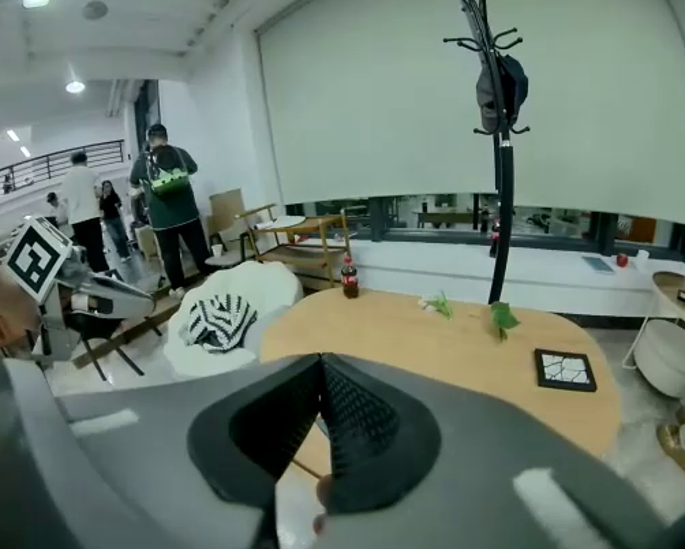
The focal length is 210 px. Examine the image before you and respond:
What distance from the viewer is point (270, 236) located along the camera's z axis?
1808 mm

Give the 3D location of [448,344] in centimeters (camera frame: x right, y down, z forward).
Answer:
(27.9, 18.9, 52.0)

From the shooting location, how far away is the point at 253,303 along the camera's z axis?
1.15m

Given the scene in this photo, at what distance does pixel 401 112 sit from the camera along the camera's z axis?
1.06 meters

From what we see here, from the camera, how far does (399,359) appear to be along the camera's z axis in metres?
0.50

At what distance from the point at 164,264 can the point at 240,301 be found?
47.66 inches

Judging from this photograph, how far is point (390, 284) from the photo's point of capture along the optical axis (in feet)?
4.63

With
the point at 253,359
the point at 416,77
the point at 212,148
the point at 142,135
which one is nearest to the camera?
the point at 253,359

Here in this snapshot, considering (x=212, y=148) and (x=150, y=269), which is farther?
(x=150, y=269)

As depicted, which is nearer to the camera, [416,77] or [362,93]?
[416,77]

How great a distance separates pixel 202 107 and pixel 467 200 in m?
2.73

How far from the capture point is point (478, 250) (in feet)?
4.06

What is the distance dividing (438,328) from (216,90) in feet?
8.45

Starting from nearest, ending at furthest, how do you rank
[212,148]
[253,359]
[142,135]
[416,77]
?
1. [253,359]
2. [416,77]
3. [212,148]
4. [142,135]

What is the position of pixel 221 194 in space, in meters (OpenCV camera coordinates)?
(-1.291, -0.836, 1.896)

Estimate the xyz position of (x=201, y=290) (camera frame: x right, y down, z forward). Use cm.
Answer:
(-92.4, 12.5, 119.8)

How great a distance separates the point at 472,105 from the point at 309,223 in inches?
47.07

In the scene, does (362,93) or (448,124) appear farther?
(362,93)

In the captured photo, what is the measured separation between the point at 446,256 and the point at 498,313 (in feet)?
2.58

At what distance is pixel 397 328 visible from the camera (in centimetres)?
61.0

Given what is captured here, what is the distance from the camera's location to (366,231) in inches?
68.56

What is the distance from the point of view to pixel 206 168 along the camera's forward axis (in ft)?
6.19

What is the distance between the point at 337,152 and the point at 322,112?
33.4cm
